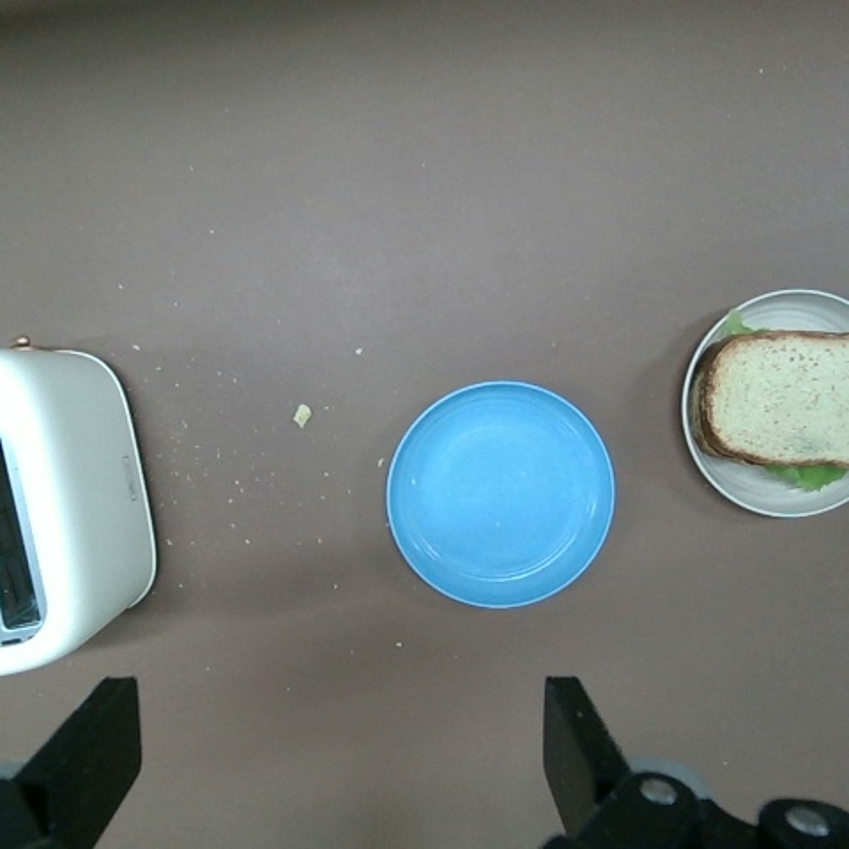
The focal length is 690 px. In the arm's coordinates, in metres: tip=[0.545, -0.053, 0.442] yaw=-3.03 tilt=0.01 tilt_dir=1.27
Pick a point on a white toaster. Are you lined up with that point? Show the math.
White toaster: pixel (2, 467)
Where the gripper would land: (378, 454)
Gap right in the picture ≈ -0.257 m
Gap up in the picture ≈ 0.013 m
Picture right, in the arm's axes = (cos(yaw), sin(yaw)) = (cos(-3.03), sin(-3.03)) = (-0.994, -0.111)
Picture up, in the arm's axes = (-sin(yaw), cos(yaw)) = (0.111, -0.994)
Move = gap right × picture right + gap up × picture up = -0.257 × (-0.994, -0.111) + 0.013 × (0.111, -0.994) = (0.257, 0.016) m
Goal = tip + move = (0.545, -0.053) + (0.257, 0.016) = (0.802, -0.037) m
Length of the move = √(0.257² + 0.016²) = 0.257 m
Lined up (within 0.02 m)? 0.257 ≥ 0.02, so no
